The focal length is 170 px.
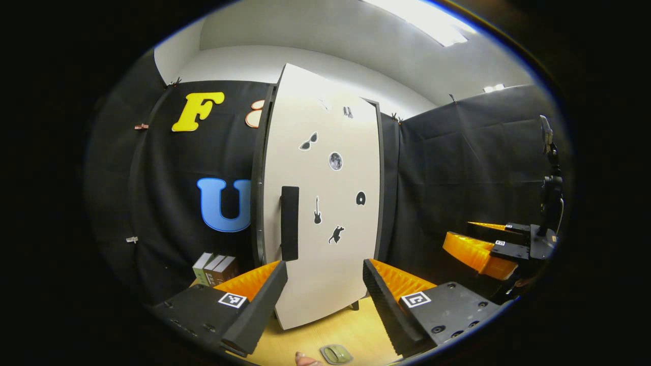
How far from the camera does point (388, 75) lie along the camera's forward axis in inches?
51.79

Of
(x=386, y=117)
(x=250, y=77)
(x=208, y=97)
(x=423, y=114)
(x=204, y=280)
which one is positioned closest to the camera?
(x=204, y=280)

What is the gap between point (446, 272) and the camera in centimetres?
76.8

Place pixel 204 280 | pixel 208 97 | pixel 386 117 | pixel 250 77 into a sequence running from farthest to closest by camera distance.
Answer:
pixel 386 117, pixel 250 77, pixel 208 97, pixel 204 280

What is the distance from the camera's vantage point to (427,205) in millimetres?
1073

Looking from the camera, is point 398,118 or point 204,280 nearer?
point 204,280

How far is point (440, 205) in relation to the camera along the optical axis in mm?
970

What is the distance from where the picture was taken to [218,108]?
0.722m

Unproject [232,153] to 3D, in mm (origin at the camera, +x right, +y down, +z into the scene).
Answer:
(-492, -198, 768)

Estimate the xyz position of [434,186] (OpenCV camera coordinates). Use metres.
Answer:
(0.844, 0.007, 1.035)

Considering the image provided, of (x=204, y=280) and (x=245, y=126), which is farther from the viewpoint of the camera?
(x=245, y=126)

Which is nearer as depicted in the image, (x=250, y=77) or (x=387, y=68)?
(x=250, y=77)

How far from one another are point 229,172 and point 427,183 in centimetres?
135.5

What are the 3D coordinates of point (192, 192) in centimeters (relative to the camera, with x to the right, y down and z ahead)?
(-69.6, 4.5, 66.5)

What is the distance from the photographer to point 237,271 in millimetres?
552

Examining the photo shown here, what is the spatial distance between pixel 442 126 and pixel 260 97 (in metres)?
1.321

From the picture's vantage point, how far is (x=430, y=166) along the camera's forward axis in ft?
3.505

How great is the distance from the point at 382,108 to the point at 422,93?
3.074 feet

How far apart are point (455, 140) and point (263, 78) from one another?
4.779 ft

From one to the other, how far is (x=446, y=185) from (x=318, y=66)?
1480 millimetres

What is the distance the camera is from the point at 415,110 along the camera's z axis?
4.778ft

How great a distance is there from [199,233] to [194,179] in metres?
0.336

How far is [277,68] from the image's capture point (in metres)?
0.898
